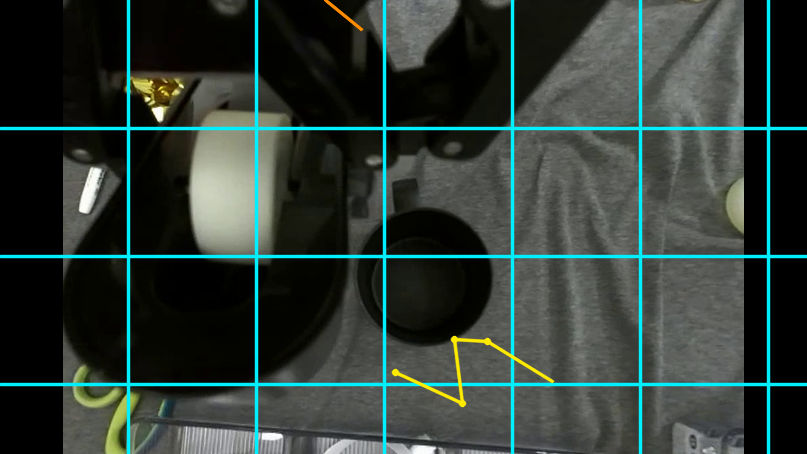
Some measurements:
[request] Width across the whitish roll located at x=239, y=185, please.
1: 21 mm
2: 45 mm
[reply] 1
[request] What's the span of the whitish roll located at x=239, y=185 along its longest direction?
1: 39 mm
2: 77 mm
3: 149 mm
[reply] 1
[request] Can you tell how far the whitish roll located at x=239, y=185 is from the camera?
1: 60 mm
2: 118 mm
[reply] 2
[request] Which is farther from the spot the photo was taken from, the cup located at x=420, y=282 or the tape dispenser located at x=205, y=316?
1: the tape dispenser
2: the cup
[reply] 2
